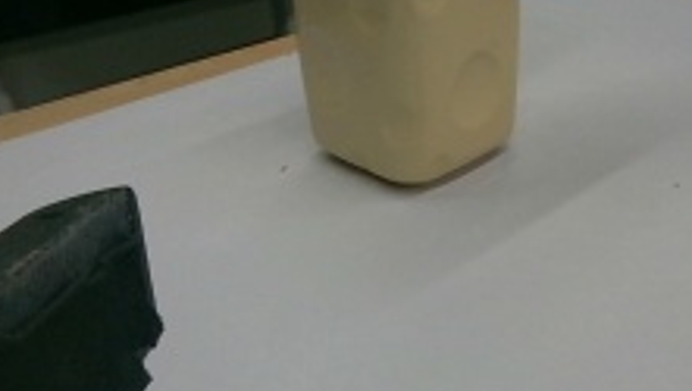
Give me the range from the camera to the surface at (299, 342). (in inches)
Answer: 9.1
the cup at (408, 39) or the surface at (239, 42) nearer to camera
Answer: cup at (408, 39)
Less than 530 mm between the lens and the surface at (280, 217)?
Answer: yes
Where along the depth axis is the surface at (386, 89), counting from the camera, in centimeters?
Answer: 28.5
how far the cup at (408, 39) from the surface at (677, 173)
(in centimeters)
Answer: 14.6
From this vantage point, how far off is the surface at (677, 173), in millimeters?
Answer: 306
